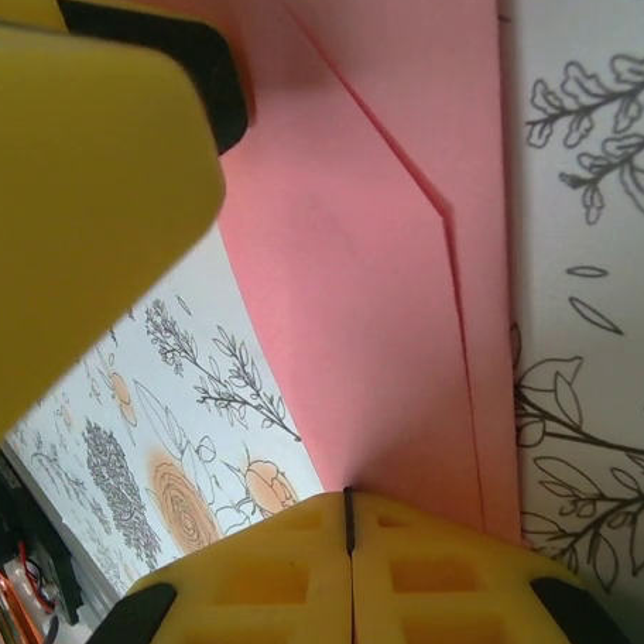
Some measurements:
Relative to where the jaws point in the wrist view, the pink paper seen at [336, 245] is 48 millimetres up.
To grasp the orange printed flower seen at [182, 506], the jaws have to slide left.
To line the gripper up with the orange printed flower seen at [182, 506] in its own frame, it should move 48 millimetres left and 47 millimetres down.
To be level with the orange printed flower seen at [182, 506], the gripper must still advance 50 millimetres.
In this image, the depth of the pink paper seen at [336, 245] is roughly 75 millimetres.
